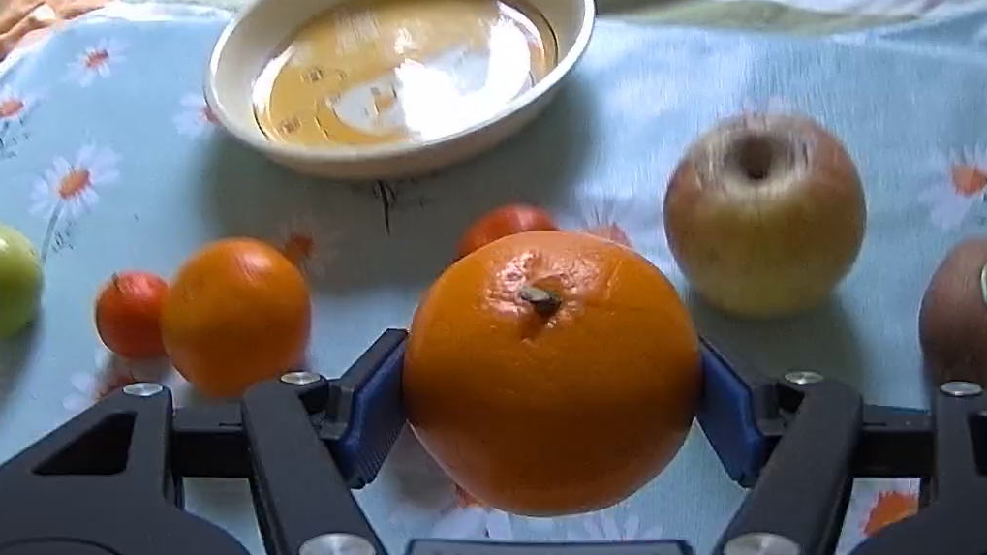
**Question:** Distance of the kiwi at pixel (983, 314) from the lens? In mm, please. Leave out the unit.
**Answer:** 211

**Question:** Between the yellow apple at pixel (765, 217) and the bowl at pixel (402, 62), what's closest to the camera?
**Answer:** yellow apple

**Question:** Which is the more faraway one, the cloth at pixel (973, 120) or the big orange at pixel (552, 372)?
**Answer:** cloth

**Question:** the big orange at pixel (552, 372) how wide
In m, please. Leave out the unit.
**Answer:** 0.050

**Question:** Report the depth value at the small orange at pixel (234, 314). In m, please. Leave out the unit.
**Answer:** 0.226

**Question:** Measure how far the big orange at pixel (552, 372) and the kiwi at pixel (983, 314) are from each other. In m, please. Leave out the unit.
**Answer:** 0.180

